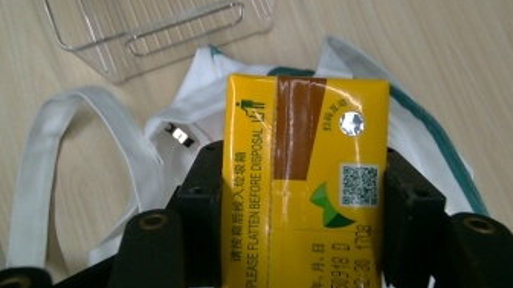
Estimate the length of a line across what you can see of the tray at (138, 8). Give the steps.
True size ≈ 19.3 cm
Edges: (49, 20), (272, 20)
Apparent size = 272 − 49 = 223 px
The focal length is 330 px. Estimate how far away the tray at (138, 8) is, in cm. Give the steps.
Distance = focal length × true size ÷ apparent size = 330 × 19.3 ÷ 223 = 28.6 cm
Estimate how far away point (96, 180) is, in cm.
27.2
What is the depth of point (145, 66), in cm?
27.9
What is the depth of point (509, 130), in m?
0.311
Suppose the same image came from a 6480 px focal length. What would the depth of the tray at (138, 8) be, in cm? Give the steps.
Distance = focal length × true size ÷ apparent size = 6480 × 19.3 ÷ 223 = 560.8 cm
